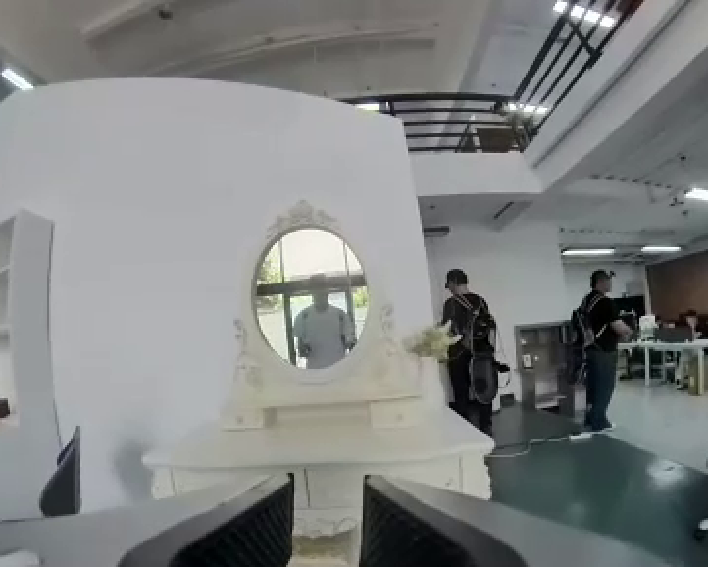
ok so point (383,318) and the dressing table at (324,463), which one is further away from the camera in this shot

Probably point (383,318).

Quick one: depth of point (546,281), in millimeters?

That's 3694 millimeters.

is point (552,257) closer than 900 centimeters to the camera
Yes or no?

Yes

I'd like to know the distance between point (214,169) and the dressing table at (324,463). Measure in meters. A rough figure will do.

Somewhere around 1.24 meters.

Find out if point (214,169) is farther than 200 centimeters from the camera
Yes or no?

No

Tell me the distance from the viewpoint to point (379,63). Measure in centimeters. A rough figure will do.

Estimated at 448 centimeters.

